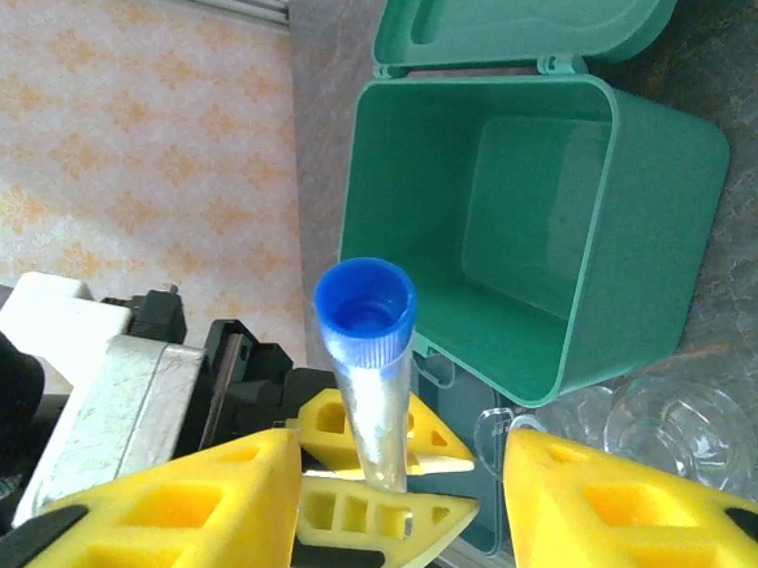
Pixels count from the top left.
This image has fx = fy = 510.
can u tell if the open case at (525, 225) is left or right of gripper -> right
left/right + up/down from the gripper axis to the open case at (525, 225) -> right by 9.7 cm; down by 7.8 cm
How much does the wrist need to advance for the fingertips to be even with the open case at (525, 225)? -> ~30.5 cm
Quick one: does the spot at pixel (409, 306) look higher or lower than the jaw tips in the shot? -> higher
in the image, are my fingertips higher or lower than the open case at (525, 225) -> lower
